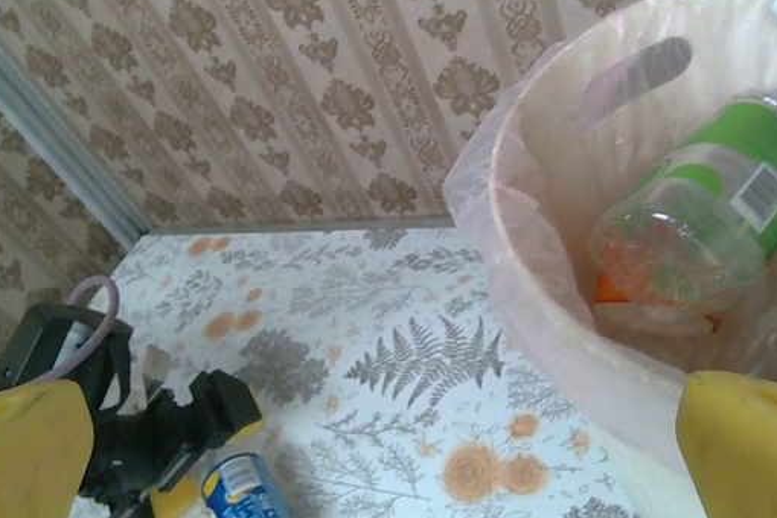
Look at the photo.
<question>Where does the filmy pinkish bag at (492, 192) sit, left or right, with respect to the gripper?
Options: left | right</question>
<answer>right</answer>
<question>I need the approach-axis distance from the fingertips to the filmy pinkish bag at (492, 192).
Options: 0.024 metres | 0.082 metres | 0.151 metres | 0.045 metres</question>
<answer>0.151 metres</answer>
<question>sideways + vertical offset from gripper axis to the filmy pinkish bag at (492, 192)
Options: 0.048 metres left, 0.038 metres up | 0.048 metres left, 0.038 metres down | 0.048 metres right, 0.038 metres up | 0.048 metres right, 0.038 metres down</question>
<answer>0.048 metres right, 0.038 metres down</answer>
